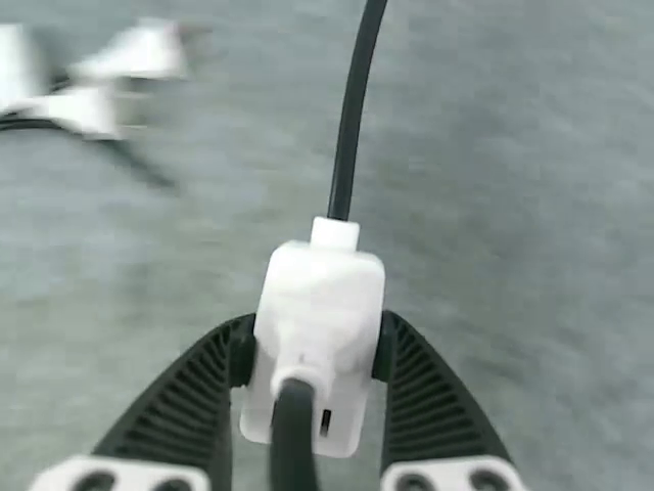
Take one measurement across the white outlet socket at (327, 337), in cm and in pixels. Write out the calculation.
Actual size ≈ 3.2 cm
Endpoints: (254, 324), (376, 346)
Size in pixels = √((376 - 254)² + (346 - 324)²) = 124 px
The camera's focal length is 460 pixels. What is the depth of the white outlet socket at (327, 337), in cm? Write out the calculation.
Distance from the camera = focal length · actual size / size in pixels = 460 · 3.2 / 124 = 11.9 cm
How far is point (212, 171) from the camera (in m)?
0.207
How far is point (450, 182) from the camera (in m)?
0.209
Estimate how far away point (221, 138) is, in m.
0.208
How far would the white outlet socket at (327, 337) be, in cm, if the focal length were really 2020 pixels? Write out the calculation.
Distance from the camera = focal length · actual size / size in pixels = 2020 · 3.2 / 124 = 52.1 cm
